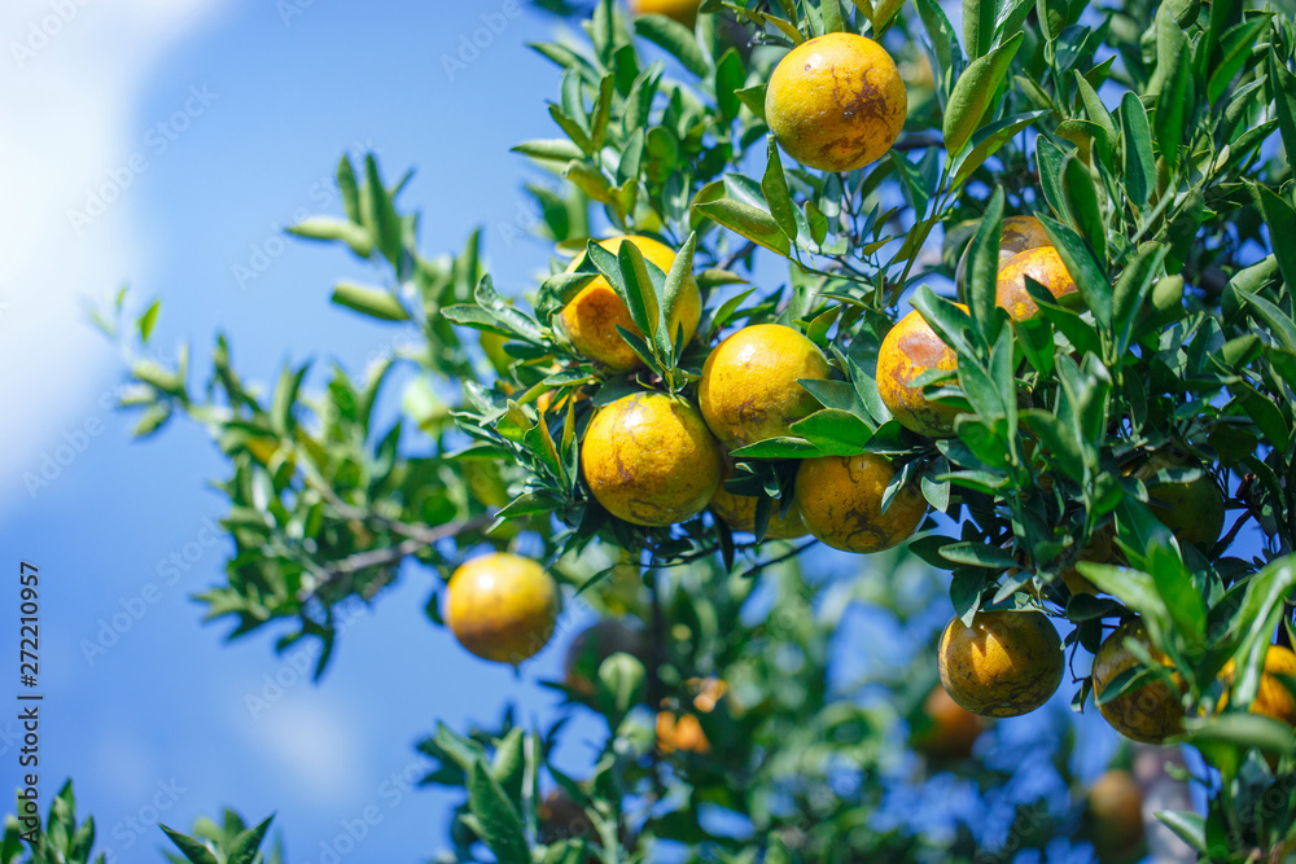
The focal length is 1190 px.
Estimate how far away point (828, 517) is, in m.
0.56
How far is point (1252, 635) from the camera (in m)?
0.45
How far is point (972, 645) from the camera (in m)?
0.56
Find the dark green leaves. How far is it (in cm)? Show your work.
Pixel: (976, 93)
Edges: (945, 148), (1019, 33)
Apparent span = sqrt((1019 - 945)^2 + (148 - 33)^2) = 137 px
Real span: about 6.3 cm
Depth = focal length * real span / apparent span = 1190 * 6.3 / 137 = 54.7 cm
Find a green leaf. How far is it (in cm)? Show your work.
Pixel: (985, 268)
Edges: (981, 342), (997, 187)
Apparent span = sqrt((997 - 981)^2 + (342 - 187)^2) = 156 px
Real span: about 6.6 cm
Depth = focal length * real span / apparent span = 1190 * 6.6 / 156 = 50.3 cm
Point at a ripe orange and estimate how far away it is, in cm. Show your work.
Pixel: (836, 102)
Edges: (771, 131), (898, 74)
Apparent span = sqrt((898 - 771)^2 + (131 - 74)^2) = 139 px
Real span: about 6.7 cm
Depth = focal length * real span / apparent span = 1190 * 6.7 / 139 = 57.4 cm
